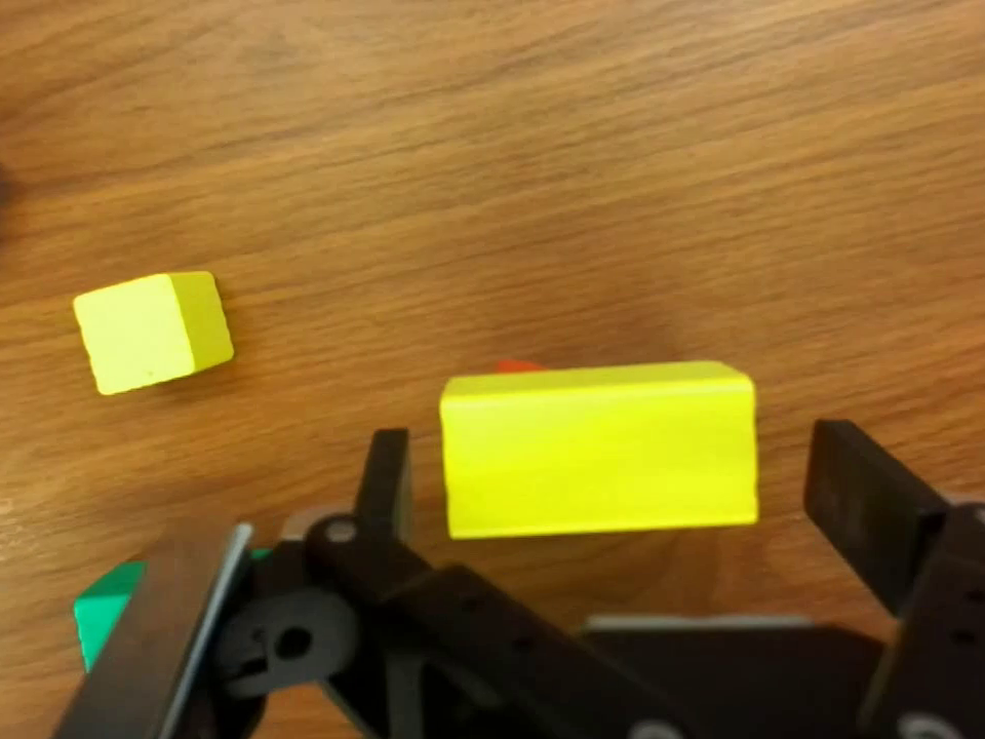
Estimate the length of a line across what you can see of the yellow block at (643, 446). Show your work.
True span ≈ 6.5 cm
Endpoints: (442, 457), (756, 441)
Apparent span = √((756 - 442)² + (457 - 441)²) = 314 px
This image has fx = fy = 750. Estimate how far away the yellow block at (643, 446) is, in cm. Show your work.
Depth = focal length · true span / apparent span = 750 · 6.5 / 314 = 15.5 cm
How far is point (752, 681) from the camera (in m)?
0.086
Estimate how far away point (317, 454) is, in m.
0.240
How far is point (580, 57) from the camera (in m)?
0.218
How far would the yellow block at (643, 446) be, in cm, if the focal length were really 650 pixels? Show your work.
Depth = focal length · true span / apparent span = 650 · 6.5 / 314 = 13.5 cm
